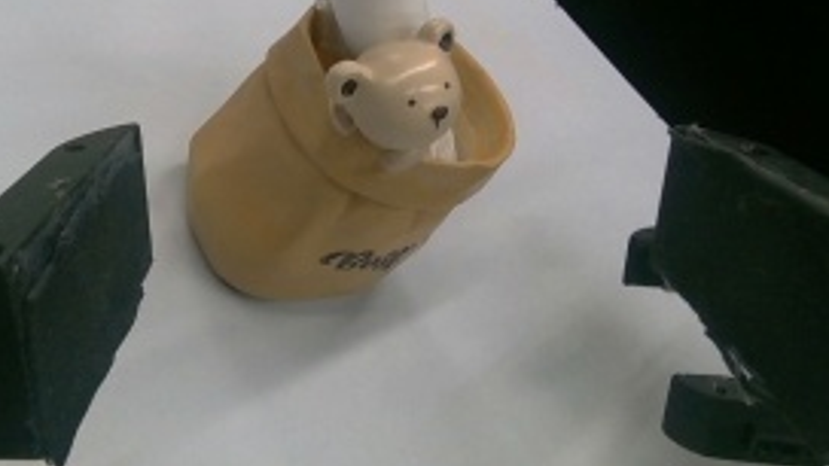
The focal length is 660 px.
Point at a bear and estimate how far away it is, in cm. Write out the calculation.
Location: (391, 89)
Opposite edges: (340, 130), (456, 76)
Apparent size = √((456 - 340)² + (130 - 76)²) = 128 px
True size ≈ 3.1 cm
Depth = focal length × true size / apparent size = 660 × 3.1 / 128 = 16.0 cm
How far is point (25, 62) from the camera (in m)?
0.228
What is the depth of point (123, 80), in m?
0.246
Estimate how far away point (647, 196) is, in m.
0.414
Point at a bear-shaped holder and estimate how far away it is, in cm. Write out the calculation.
Location: (309, 220)
Opposite edges: (254, 74), (422, 242)
Apparent size = √((422 - 254)² + (242 - 74)²) = 238 px
True size ≈ 7.3 cm
Depth = focal length × true size / apparent size = 660 × 7.3 / 238 = 20.2 cm
